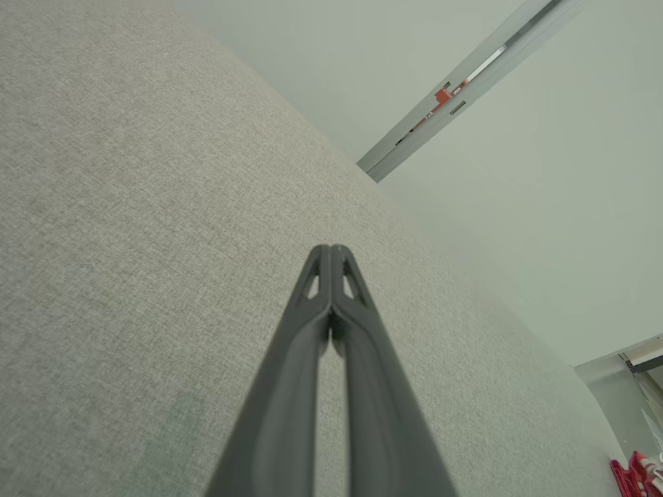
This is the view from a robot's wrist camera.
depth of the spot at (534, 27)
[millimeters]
581
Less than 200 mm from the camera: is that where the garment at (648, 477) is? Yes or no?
no
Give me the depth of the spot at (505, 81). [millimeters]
639
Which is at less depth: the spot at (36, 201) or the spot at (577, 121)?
spot at (36, 201)
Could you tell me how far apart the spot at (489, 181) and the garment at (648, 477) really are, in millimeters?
564
